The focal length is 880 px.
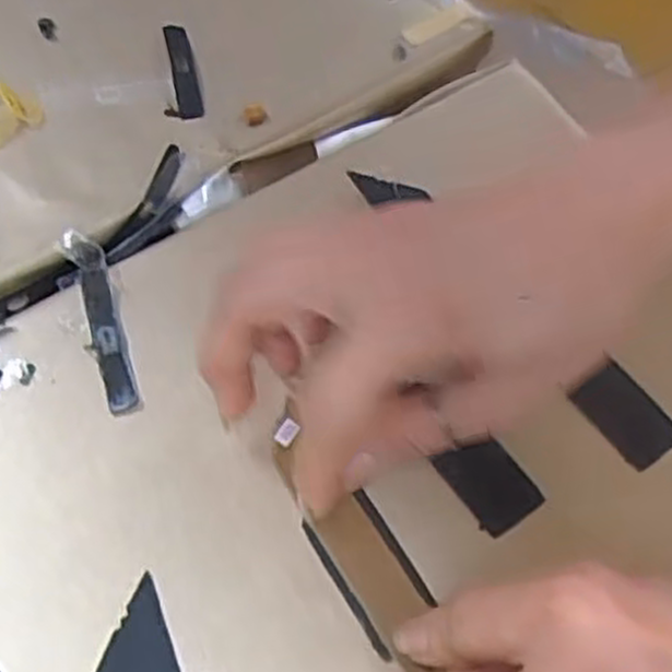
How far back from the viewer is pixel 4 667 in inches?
9.99

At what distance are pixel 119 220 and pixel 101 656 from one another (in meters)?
0.154

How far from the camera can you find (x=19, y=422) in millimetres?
290

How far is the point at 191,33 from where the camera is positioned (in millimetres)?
375

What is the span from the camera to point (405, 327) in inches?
9.12

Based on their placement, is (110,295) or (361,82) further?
(361,82)

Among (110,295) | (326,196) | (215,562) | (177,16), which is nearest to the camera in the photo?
(215,562)

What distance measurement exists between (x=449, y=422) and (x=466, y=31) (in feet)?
0.665

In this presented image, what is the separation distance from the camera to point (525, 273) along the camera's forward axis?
0.237m

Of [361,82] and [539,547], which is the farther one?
[361,82]

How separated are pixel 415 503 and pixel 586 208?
0.345 feet

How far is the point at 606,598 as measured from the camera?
7.60 inches

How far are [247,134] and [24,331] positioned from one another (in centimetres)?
11.7

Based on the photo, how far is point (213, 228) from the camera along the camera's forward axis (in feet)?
1.088

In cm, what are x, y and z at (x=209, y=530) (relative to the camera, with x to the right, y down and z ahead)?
(-4.0, 6.0, 27.7)

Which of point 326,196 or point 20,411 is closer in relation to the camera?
point 20,411

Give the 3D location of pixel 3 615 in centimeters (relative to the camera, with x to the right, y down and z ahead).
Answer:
(-9.7, 8.1, 26.1)

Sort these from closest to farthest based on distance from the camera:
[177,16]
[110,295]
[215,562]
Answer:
1. [215,562]
2. [110,295]
3. [177,16]

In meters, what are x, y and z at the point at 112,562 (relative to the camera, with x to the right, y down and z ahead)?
(-0.068, 0.068, 0.270)

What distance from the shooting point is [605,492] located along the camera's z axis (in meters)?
0.292

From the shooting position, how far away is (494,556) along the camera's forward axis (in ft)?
0.920

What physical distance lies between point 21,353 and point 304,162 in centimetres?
13.3

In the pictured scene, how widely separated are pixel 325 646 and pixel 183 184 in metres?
0.175
